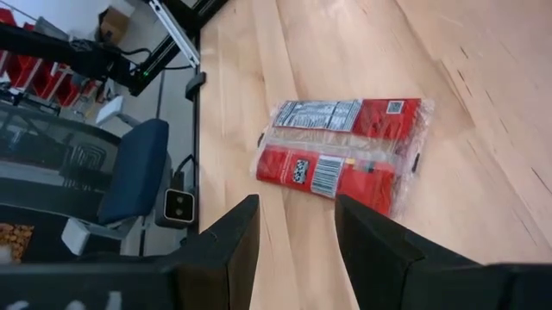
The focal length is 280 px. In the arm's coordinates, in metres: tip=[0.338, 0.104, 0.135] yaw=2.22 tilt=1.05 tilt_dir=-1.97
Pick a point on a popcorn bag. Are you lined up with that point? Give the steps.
Popcorn bag: at (340, 146)
Going straight down, the gripper lands at: (415, 250)
Gap right in the image ≈ -0.039 m
Gap up in the image ≈ 0.094 m
Image right, in the arm's axes = (cos(yaw), sin(yaw)) = (cos(2.22), sin(2.22)) = (-0.605, 0.797)
Image up, in the arm's axes = (-sin(yaw), cos(yaw)) = (-0.797, -0.605)
Move = gap right × image right + gap up × image up = -0.039 × (-0.605, 0.797) + 0.094 × (-0.797, -0.605) = (-0.051, -0.088) m
New position = tip + move = (0.338, 0.104) + (-0.051, -0.088) = (0.287, 0.016) m
Distance to move = √((-0.051)² + (-0.088)²) = 0.102 m
Lined up (within 0.02 m)? 0.102 ≥ 0.02, so no
